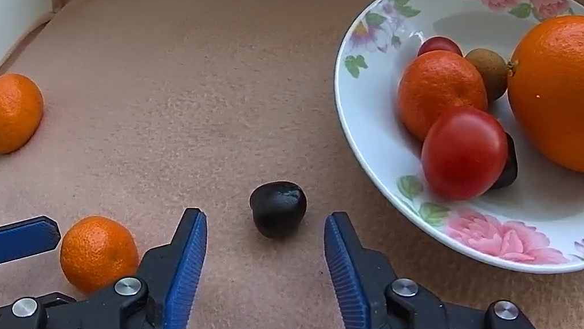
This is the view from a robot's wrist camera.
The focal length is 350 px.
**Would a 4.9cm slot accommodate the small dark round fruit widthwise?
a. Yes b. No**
a

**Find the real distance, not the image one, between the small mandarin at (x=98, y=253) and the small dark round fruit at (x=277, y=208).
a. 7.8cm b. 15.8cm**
a

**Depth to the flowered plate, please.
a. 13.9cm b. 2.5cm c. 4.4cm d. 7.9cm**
a

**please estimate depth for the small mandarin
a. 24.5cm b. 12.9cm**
b

